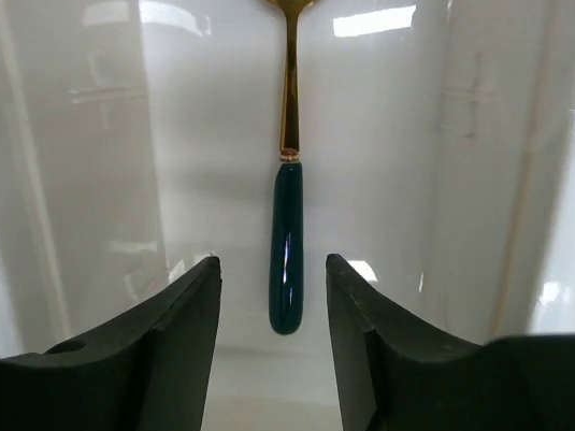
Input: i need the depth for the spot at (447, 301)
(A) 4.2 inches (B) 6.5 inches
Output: B
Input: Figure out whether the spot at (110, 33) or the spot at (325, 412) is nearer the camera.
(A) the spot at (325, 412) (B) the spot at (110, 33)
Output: B
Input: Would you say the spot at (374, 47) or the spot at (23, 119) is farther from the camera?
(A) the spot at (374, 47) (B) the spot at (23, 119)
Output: A
